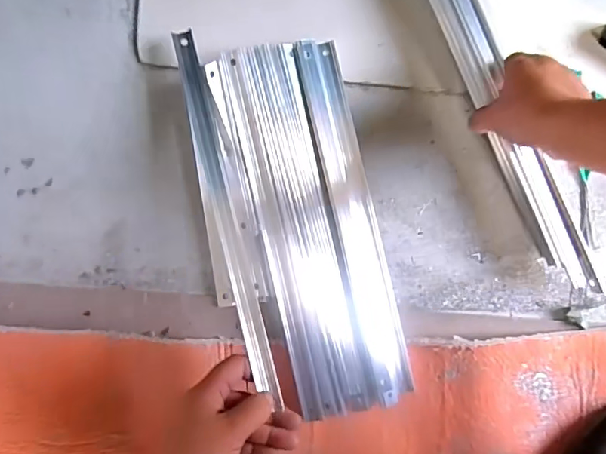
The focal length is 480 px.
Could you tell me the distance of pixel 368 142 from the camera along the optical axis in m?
0.470

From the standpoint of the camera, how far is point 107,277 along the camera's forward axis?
469 mm

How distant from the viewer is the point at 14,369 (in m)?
0.426

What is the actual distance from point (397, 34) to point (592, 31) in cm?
19.4

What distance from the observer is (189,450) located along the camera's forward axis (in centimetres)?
32.8

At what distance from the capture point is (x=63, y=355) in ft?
1.445

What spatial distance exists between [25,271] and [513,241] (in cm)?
48.7

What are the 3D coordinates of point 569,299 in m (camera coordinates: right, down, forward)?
(0.272, 0.073, 0.495)

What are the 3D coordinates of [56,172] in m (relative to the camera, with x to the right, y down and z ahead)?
(-0.244, -0.054, 0.467)

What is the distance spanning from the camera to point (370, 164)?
47.1 centimetres

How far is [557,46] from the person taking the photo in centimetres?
48.0

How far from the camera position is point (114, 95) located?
1.527 feet

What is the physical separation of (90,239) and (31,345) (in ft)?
0.360

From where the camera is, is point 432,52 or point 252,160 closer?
point 252,160

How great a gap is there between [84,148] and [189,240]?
0.452 ft

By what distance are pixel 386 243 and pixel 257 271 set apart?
0.433 feet

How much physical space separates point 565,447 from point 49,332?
0.507 metres

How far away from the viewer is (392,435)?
47.6 cm

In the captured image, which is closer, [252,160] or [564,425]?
[252,160]

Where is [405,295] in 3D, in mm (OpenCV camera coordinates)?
(103, 69, 484)
